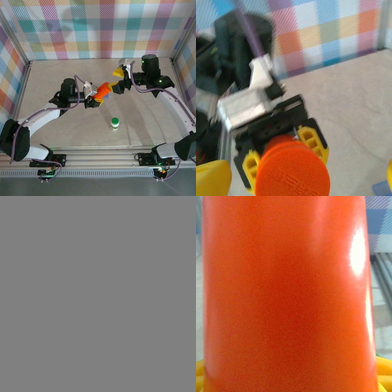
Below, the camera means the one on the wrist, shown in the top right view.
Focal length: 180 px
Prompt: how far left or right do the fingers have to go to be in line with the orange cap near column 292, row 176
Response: left by 1.1 cm

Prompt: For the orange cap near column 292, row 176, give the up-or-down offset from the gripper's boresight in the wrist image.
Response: down by 2.3 cm

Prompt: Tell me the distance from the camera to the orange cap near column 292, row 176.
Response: 11.7 cm

